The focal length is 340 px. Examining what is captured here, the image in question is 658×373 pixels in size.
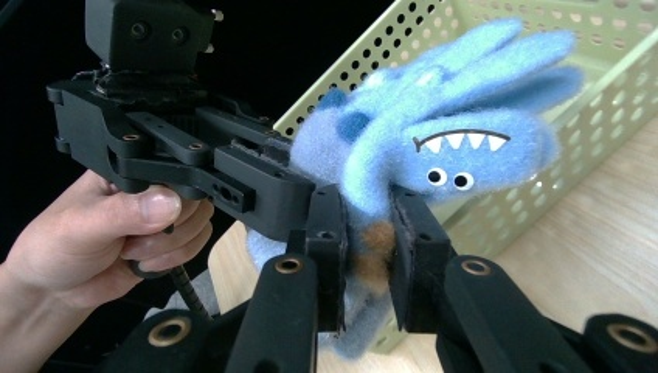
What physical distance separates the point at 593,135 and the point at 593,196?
0.04 m

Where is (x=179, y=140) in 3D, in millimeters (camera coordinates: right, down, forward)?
(-55, -17, 125)

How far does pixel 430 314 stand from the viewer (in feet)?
0.23

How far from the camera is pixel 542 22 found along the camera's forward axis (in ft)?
0.88

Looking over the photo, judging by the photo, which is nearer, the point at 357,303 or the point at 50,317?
the point at 357,303

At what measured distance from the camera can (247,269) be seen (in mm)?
377

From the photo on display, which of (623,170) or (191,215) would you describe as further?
(623,170)

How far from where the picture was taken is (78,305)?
0.19 meters

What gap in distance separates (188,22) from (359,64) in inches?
7.35

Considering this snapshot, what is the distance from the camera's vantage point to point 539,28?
0.904ft

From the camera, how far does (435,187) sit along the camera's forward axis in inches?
3.49

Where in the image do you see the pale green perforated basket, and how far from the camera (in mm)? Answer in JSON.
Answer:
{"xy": [619, 86], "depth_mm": 173}

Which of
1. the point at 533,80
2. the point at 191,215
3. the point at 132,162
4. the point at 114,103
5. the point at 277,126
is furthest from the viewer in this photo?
the point at 277,126

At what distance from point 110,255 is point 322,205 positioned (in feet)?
0.47

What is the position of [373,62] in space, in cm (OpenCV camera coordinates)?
(4.4, -12.3, 33.5)

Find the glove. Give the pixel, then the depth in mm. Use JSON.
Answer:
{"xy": [433, 140], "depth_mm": 86}

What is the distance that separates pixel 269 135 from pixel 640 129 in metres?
0.23

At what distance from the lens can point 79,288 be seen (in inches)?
7.15

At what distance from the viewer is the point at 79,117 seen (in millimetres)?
141
